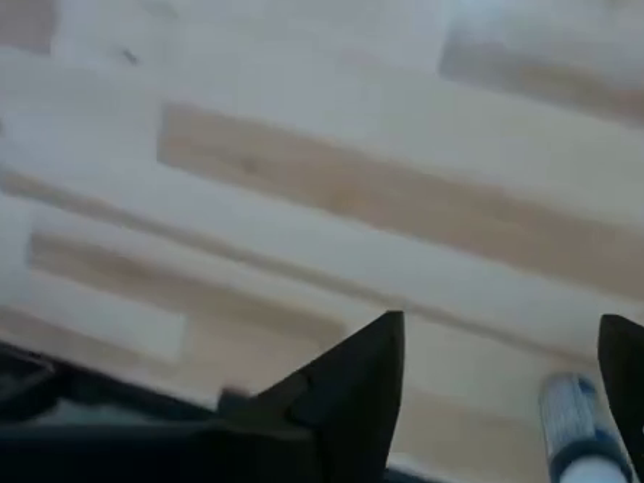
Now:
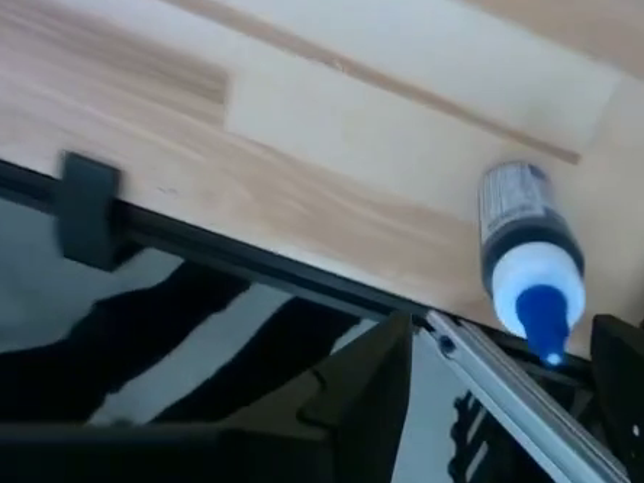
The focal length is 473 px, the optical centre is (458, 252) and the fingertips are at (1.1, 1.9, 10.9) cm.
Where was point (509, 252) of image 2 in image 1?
[571, 464]
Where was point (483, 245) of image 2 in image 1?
[549, 453]
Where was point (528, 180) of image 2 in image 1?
[580, 398]
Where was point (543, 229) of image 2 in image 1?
[594, 443]
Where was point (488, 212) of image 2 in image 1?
[550, 423]
